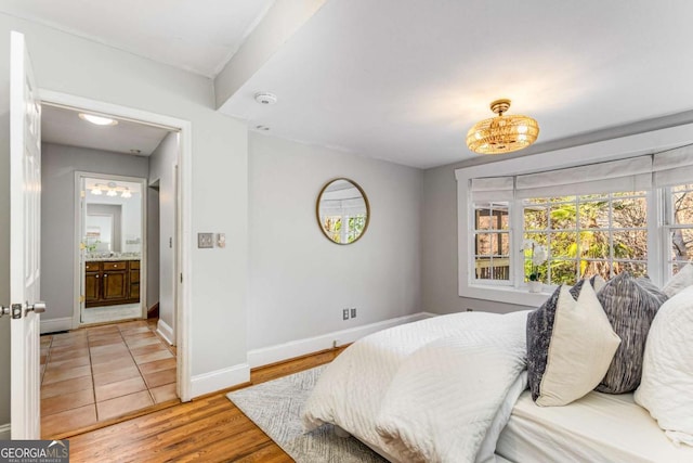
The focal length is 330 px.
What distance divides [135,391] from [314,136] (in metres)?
2.63

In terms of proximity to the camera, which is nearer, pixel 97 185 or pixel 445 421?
pixel 445 421

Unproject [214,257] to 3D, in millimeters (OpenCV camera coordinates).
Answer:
(-1026, 203, 2584)

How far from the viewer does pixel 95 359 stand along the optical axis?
3.28m

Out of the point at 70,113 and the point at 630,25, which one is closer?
the point at 630,25

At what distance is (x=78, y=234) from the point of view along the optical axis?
441 centimetres

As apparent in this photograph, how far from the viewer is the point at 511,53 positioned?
71.1 inches

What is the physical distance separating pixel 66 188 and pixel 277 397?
407 cm

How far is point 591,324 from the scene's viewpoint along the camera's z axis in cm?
127

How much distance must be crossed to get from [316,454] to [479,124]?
7.50 feet

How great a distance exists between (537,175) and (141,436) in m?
4.08

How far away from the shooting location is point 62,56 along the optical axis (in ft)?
6.57

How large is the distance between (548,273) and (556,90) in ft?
6.80

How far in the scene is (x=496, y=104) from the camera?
242cm

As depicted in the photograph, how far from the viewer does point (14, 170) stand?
1.26 meters

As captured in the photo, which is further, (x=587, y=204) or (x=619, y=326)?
(x=587, y=204)

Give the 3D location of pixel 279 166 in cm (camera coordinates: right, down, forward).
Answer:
(-65, -64, 325)

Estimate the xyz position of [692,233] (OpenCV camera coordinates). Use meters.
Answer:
(2.83, 0.02, 2.71)

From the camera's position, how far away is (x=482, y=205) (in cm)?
406

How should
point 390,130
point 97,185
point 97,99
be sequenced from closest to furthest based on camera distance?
point 97,99 < point 390,130 < point 97,185

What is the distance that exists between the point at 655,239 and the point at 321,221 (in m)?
3.04

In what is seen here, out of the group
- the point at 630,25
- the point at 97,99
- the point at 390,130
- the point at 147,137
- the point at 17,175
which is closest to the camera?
the point at 17,175

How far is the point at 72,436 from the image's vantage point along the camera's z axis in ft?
6.55
